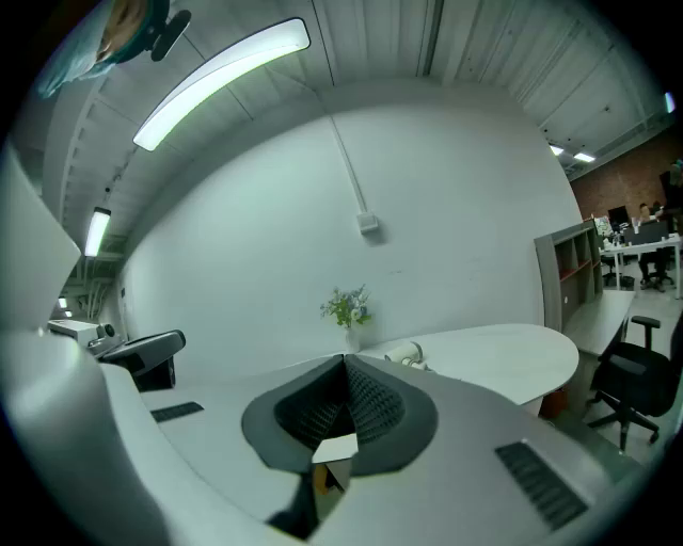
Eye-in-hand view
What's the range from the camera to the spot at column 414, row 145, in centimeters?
Approximately 77.8 cm.
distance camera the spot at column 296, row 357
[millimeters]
It's roughly 809 mm from the lens.
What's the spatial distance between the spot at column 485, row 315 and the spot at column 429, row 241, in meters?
Straight line: 0.505 m.
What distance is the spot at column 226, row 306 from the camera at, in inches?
The camera is 34.8 in from the spot at column 226, row 306.
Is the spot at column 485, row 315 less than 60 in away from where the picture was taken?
yes
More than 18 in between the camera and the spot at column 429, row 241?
yes
